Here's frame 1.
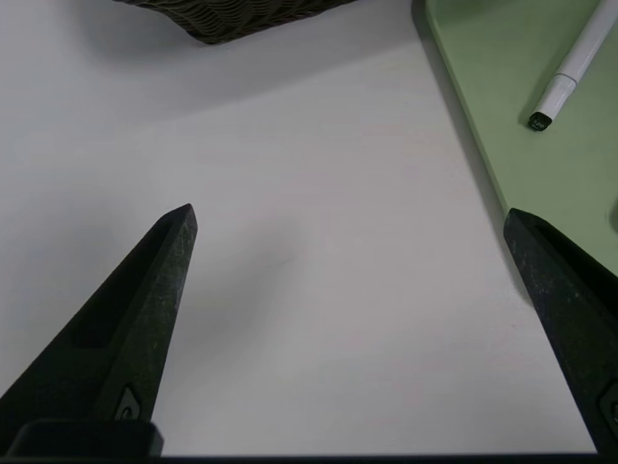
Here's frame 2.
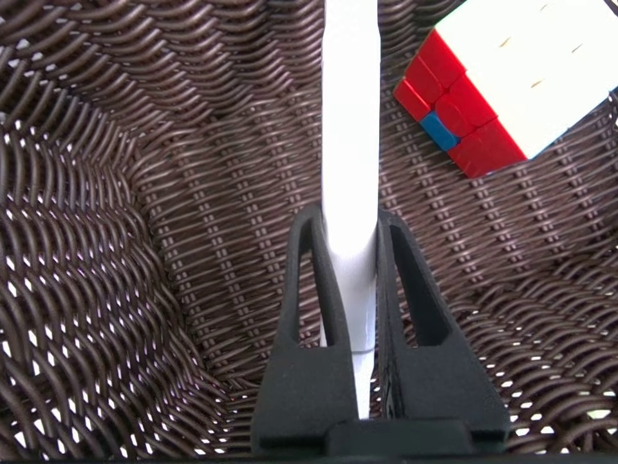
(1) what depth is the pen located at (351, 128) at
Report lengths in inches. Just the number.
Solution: 4.4
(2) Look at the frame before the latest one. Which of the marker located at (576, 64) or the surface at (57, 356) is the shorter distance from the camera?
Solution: surface at (57, 356)
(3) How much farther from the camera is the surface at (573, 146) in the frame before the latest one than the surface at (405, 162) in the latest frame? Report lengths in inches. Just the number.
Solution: 3.0
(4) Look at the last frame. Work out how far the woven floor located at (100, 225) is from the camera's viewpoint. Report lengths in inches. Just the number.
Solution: 6.7
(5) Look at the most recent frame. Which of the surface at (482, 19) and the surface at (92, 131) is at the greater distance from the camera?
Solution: surface at (92, 131)
